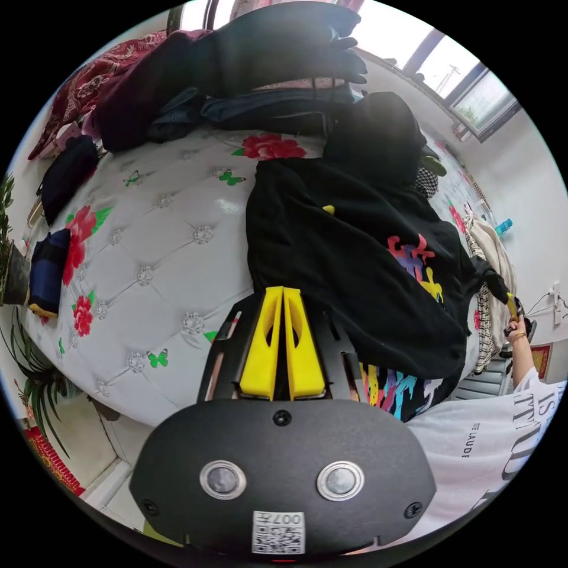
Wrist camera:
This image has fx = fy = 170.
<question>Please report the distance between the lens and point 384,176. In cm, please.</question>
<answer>34 cm</answer>
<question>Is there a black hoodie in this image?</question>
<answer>Yes</answer>
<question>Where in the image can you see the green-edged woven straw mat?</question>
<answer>No green-edged woven straw mat in view, so I can't say.</answer>
